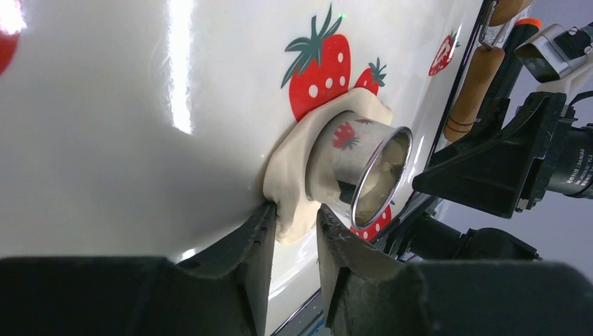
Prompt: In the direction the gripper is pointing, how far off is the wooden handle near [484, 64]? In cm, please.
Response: 21.0 cm

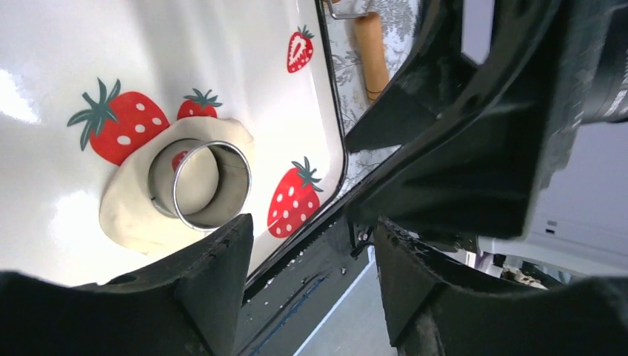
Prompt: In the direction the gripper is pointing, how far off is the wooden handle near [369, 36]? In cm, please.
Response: 26.1 cm

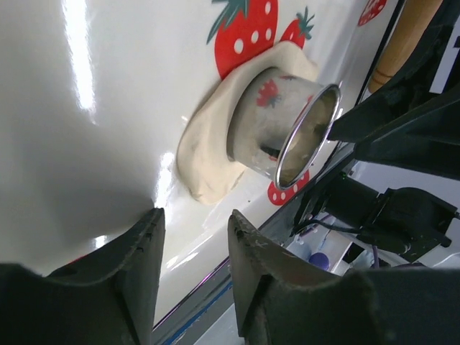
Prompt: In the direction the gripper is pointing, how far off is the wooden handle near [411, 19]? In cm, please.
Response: 22.9 cm

